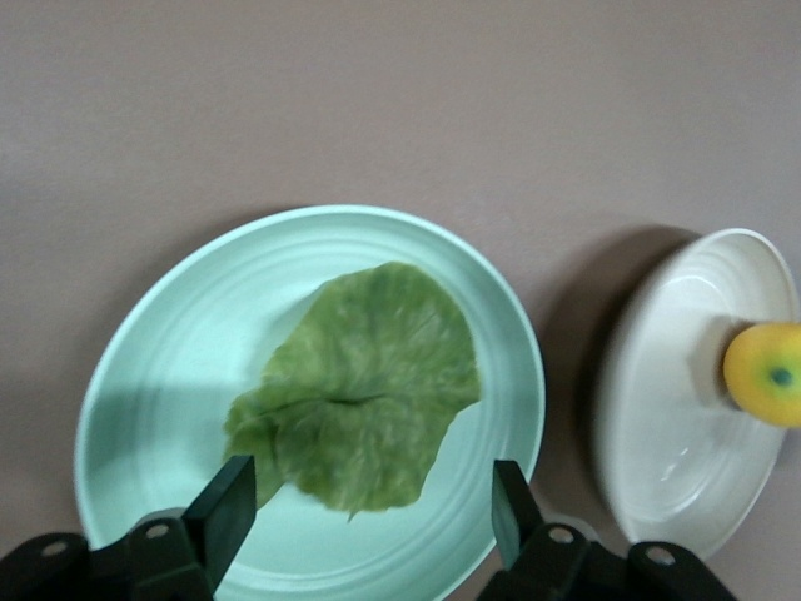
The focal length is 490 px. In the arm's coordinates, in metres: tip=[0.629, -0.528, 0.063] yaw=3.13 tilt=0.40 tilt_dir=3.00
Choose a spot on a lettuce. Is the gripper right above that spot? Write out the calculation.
Lettuce: pixel (354, 406)
Going straight down, the gripper lands at: (335, 434)
Offset right in the picture ≈ 0.010 m
Offset up in the picture ≈ 0.011 m
Picture right, in the arm's axes = (cos(yaw), sin(yaw)) = (cos(3.13), sin(3.13)) = (-1.000, 0.012)
Picture up, in the arm's axes = (-sin(yaw), cos(yaw)) = (-0.012, -1.000)
Move = offset right * picture right + offset up * picture up = 0.010 * (-1.000, 0.012) + 0.011 * (-0.012, -1.000) = (-0.010, -0.011) m
New position = tip + move = (0.629, -0.528) + (-0.010, -0.011) = (0.619, -0.539) m
Distance to move = sqrt((-0.010)^2 + (-0.011)^2) = 0.015 m
Lined up (within 0.02 m)? 0.015 < 0.02, so yes
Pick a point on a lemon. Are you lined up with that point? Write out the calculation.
Lemon: pixel (764, 356)
Going straight down, the gripper lands at: (335, 434)
Offset right in the picture ≈ 0.260 m
Offset up in the picture ≈ 0.010 m
Picture right, in the arm's axes = (cos(yaw), sin(yaw)) = (cos(3.13), sin(3.13)) = (-1.000, 0.012)
Picture up, in the arm's axes = (-sin(yaw), cos(yaw)) = (-0.012, -1.000)
Move = offset right * picture right + offset up * picture up = 0.260 * (-1.000, 0.012) + 0.010 * (-0.012, -1.000) = (-0.260, -0.007) m
New position = tip + move = (0.629, -0.528) + (-0.260, -0.007) = (0.369, -0.535) m
Distance to move = sqrt((-0.260)^2 + (-0.007)^2) = 0.260 m
Lined up (within 0.02 m)? 0.260 >= 0.02, so no
